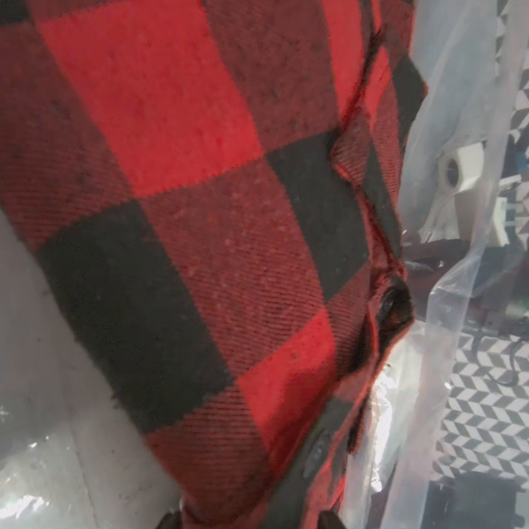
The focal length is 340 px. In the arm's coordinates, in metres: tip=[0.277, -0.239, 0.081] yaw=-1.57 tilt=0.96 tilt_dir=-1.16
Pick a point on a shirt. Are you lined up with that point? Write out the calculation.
Shirt: at (166, 212)
Spot straight below the gripper: (93, 438)
Offset right in the picture ~ -0.020 m (measured in the arm's xy plane; from this camera angle, the point appears right of the landing spot)
Offset up in the picture ~ 0.072 m
Picture right, in the arm's axes = (cos(yaw), sin(yaw)) = (cos(-1.57), sin(-1.57)) = (0.001, -1.000)
Picture up, in the arm's axes = (-sin(yaw), cos(yaw)) = (1.000, 0.001)
Move = offset right * picture right + offset up * picture up = -0.020 * (0.001, -1.000) + 0.072 * (1.000, 0.001) = (0.072, 0.020) m
Goal = tip + move = (0.277, -0.239) + (0.072, 0.020) = (0.349, -0.219) m
Distance to move = sqrt(0.072**2 + 0.020**2) = 0.075 m
Lined up (within 0.02 m)? 0.075 >= 0.02, so no
